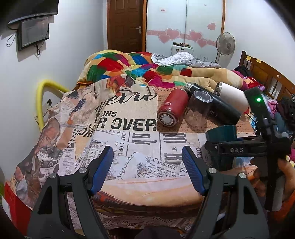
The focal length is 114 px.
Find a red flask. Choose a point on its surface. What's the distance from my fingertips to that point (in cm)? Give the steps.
Where the fingertips would meet: at (147, 147), depth ≈ 13.1 cm
Red flask: at (172, 108), depth ≈ 25.7 cm
Forward = object depth - fingertip depth = 25.7 - 13.1 = 12.6 cm
Right of the fingertips ≈ 5.7 cm
Down from the fingertips ≈ -5.8 cm
Total distance = √(forward² + right² + down²) = √(12.6² + 5.7² + (-5.8)²) = 15.0 cm
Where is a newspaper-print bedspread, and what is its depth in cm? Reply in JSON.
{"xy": [129, 138], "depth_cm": 27.1}
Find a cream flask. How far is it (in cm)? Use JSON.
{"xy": [233, 98], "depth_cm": 30.4}
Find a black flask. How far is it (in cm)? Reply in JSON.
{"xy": [218, 104], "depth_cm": 28.4}
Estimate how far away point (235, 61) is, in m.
1.29
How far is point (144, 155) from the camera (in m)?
0.24
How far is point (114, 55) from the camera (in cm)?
76.0
